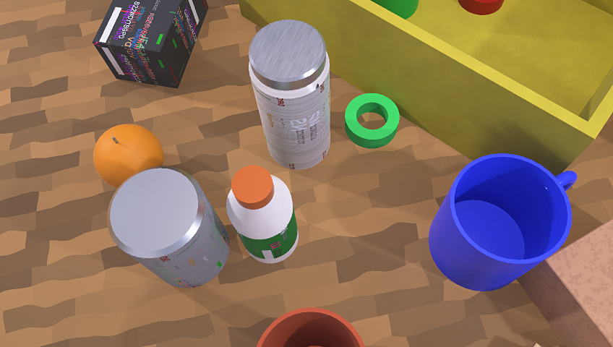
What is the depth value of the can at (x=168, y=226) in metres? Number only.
0.365
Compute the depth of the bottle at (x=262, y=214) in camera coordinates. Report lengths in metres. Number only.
0.372
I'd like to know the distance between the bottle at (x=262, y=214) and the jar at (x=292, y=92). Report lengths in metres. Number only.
0.095
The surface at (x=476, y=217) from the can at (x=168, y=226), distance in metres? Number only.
0.279
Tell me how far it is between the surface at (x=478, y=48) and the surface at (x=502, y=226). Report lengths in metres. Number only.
0.207
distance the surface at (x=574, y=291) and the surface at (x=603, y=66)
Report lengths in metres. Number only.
0.283
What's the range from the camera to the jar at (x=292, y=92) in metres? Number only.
0.378
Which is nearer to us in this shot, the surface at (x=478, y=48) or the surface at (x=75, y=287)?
surface at (x=75, y=287)
